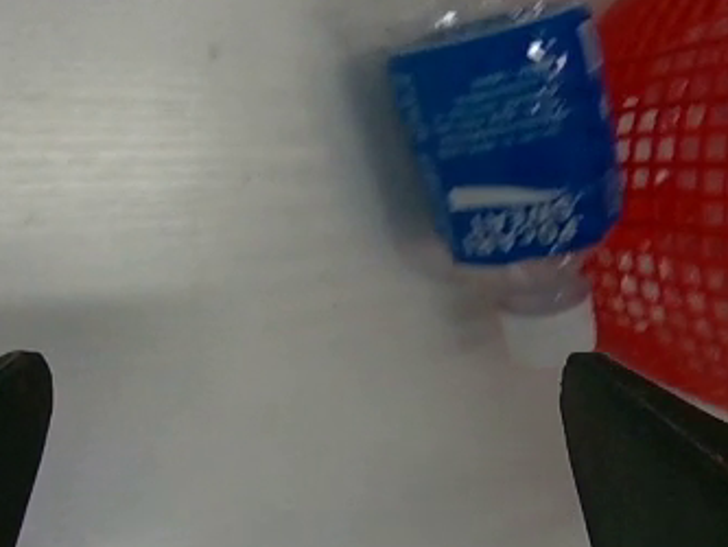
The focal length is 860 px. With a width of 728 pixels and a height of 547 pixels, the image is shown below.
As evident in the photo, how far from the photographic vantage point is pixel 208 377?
0.259 meters

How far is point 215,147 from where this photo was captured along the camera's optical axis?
252 mm

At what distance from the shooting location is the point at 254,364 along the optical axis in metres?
0.267

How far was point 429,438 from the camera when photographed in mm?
308

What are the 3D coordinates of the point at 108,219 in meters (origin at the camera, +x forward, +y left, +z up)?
(0.237, 0.072, 0.015)

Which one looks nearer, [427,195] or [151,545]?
[151,545]

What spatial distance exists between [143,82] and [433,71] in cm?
8.3

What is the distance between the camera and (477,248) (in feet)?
0.859

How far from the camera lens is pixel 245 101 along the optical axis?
0.256 metres

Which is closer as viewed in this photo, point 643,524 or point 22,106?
point 643,524

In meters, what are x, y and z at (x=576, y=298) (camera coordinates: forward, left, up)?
(0.282, -0.069, -0.008)

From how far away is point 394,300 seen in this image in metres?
0.293

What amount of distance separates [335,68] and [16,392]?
0.549 feet

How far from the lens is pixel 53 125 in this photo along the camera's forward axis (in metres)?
0.226

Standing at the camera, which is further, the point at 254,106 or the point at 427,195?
the point at 427,195

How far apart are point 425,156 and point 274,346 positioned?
76 millimetres

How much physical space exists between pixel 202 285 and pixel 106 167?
45 millimetres

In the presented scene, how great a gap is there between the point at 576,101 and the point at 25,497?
0.593ft

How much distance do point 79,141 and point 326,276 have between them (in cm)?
8.9

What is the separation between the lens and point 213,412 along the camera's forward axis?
0.855ft

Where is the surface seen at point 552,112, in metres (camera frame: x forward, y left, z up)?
(0.244, -0.053, 0.046)

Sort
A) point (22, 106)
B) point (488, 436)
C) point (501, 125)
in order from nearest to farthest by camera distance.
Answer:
point (22, 106) → point (501, 125) → point (488, 436)

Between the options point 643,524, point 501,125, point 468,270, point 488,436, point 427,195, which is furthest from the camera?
point 488,436
